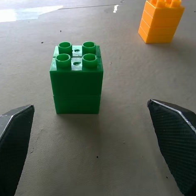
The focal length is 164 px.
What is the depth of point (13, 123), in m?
0.071
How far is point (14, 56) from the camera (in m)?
0.189
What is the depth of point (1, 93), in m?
0.144
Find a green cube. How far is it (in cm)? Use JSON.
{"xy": [76, 78], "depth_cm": 10.2}
